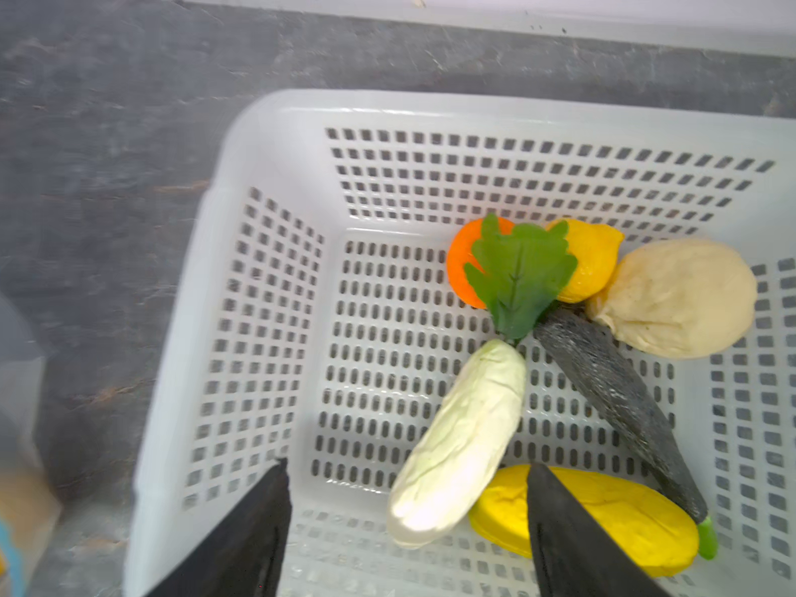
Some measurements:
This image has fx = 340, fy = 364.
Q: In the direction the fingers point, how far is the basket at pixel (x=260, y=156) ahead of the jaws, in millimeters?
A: 145 millimeters ahead.
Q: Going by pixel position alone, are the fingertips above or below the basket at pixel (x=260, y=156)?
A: In the photo, the fingertips are below the basket at pixel (x=260, y=156).
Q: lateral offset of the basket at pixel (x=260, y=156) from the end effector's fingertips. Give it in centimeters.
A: Maybe 8 centimeters to the left.
